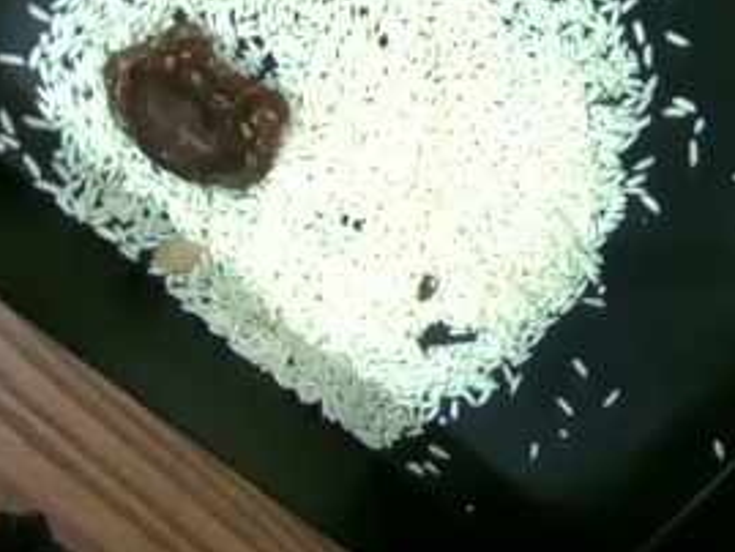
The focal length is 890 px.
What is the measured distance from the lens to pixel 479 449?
264 mm

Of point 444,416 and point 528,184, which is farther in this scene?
point 444,416

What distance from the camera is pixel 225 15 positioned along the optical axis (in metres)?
0.225

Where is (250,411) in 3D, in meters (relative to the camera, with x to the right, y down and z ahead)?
(-0.030, 0.036, 0.246)

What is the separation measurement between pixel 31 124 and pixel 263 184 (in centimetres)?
5.9

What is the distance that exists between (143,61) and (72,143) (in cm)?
3.6

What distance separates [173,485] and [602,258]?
0.140 metres

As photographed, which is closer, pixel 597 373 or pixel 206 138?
pixel 206 138

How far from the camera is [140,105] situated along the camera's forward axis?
0.208 metres

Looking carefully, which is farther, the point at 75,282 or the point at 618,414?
the point at 618,414

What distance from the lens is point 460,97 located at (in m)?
0.230

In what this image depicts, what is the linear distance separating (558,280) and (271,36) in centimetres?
10.1

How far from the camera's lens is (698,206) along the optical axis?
0.787 ft

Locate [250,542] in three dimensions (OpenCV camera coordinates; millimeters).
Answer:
(-34, 80, 277)

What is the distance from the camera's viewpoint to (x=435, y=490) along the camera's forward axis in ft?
0.879

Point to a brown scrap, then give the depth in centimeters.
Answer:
(195, 107), 20.3 centimeters

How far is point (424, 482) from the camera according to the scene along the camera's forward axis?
26.8 centimetres

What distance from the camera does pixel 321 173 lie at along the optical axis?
0.775 ft
